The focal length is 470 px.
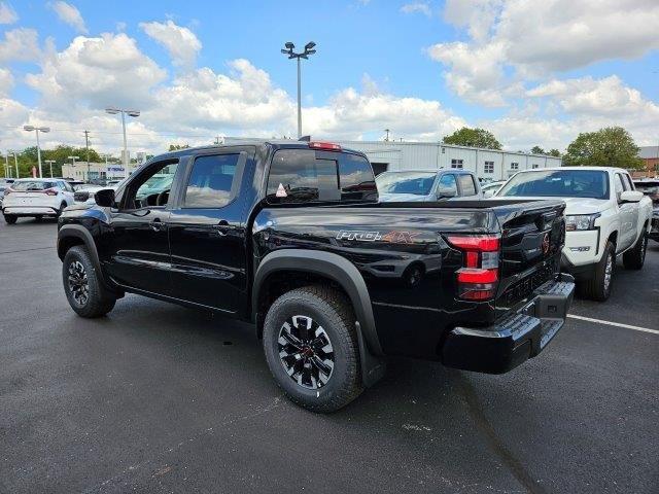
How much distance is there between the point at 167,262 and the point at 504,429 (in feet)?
9.91

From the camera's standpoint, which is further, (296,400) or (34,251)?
(34,251)

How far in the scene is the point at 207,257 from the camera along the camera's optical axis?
3869 millimetres

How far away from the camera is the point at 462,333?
8.51 feet

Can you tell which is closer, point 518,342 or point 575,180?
point 518,342

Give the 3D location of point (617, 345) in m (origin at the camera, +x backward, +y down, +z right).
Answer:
(-4.54, 0.94, 2.76)

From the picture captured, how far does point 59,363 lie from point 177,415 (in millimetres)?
1572

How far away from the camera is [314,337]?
319cm

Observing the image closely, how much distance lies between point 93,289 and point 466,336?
417cm

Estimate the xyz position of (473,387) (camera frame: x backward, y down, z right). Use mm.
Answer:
(-3633, 1080, 1104)

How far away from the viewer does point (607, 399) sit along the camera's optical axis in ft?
11.3

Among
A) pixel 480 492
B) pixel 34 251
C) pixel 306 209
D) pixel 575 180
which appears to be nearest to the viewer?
pixel 480 492

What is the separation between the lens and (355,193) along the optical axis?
175 inches

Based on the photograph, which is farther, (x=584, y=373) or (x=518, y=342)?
(x=584, y=373)

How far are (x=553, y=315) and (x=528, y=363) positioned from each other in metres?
1.01

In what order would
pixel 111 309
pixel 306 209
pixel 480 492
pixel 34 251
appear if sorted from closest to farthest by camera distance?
pixel 480 492
pixel 306 209
pixel 111 309
pixel 34 251

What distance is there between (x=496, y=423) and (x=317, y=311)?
1394 millimetres

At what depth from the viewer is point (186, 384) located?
3.68 meters

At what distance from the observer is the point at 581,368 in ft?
13.1

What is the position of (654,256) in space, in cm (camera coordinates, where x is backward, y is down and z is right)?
(-992, 21, 682)

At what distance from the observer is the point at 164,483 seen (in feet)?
8.23

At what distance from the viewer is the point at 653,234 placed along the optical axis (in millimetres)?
9969

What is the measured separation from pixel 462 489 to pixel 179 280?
9.14 feet
